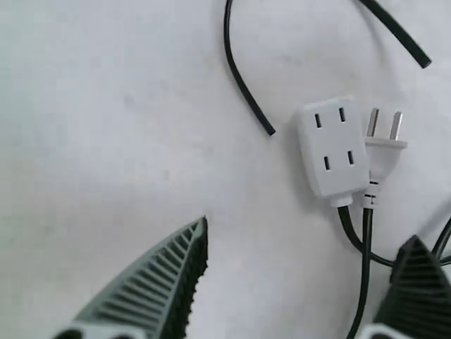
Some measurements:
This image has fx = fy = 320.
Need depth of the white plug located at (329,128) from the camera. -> 159 millimetres
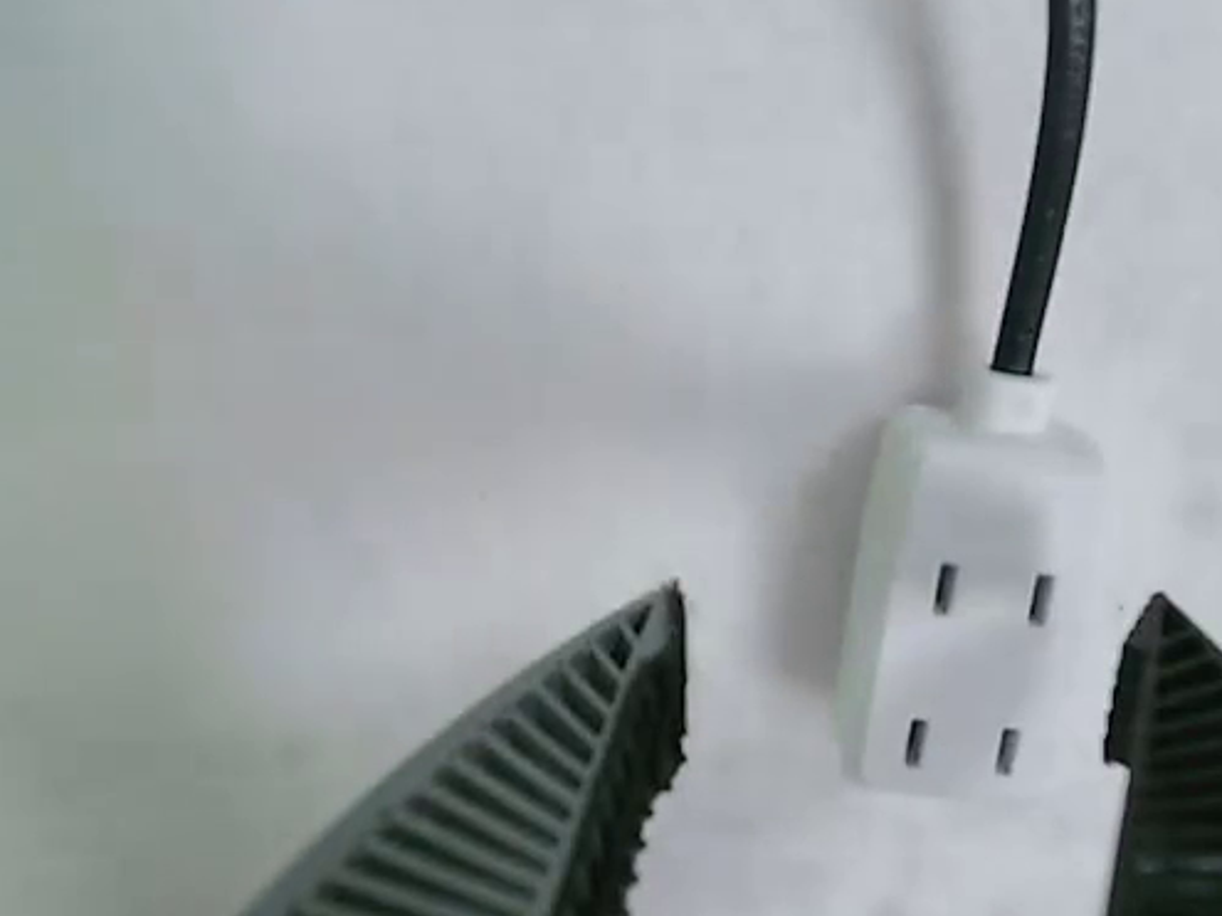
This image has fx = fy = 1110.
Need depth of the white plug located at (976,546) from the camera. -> 136 millimetres
